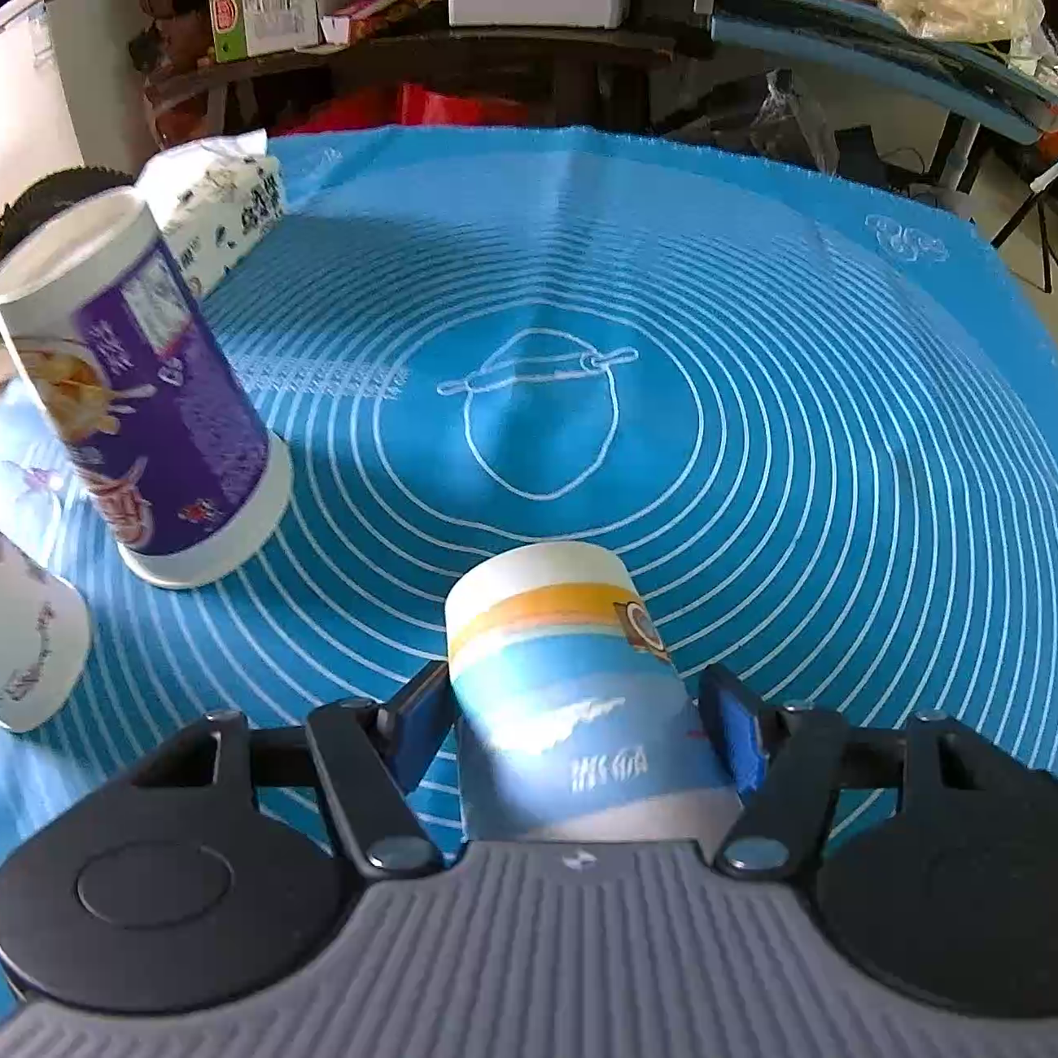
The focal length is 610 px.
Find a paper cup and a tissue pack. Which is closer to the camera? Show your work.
Paper cup: at (571, 692), depth: about 11.0 cm
Tissue pack: at (214, 203), depth: about 26.0 cm
Depths: 11.0 < 26.0
Closer: paper cup
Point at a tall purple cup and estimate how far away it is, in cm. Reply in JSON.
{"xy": [142, 406], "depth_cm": 13.5}
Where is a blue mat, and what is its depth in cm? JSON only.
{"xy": [824, 391], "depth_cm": 26.2}
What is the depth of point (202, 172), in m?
0.249
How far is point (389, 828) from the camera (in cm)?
6.6
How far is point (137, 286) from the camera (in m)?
0.118
